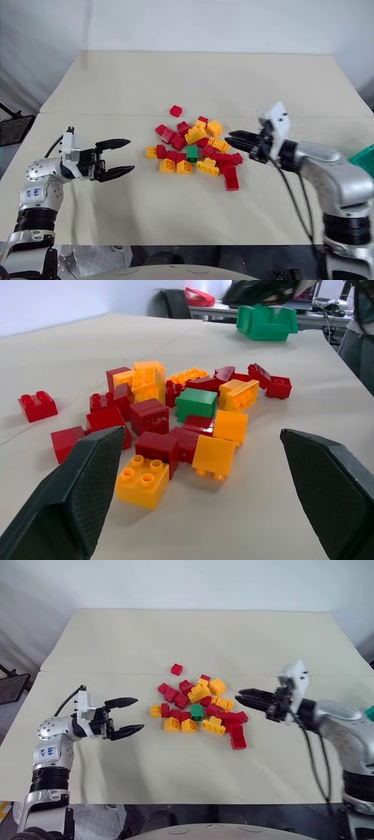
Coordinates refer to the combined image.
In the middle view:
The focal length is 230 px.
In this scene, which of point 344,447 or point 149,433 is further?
point 149,433

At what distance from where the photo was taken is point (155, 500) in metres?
0.16

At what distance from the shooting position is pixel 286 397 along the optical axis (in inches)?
12.52

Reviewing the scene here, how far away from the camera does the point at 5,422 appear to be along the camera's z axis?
0.842ft

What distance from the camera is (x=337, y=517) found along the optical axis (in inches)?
2.58

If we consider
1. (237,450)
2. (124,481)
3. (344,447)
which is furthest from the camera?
(237,450)

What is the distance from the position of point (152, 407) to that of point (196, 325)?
2.149 feet

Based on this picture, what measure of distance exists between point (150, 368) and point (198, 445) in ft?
0.44

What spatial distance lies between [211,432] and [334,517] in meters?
0.16

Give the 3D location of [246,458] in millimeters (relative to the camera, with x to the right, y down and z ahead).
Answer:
(55, 35, 215)

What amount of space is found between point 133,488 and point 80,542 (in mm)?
101

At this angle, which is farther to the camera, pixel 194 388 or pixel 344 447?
pixel 194 388

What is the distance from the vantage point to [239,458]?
0.21 m

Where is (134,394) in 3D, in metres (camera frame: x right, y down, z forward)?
(-0.061, -0.031, 0.269)

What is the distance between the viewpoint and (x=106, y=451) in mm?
81

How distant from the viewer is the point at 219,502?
17.1 cm

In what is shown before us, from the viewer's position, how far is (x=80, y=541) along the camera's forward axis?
62 millimetres

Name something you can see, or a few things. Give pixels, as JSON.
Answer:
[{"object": "cluttered desk", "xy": [216, 306]}, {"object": "dark chair", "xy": [175, 303]}]
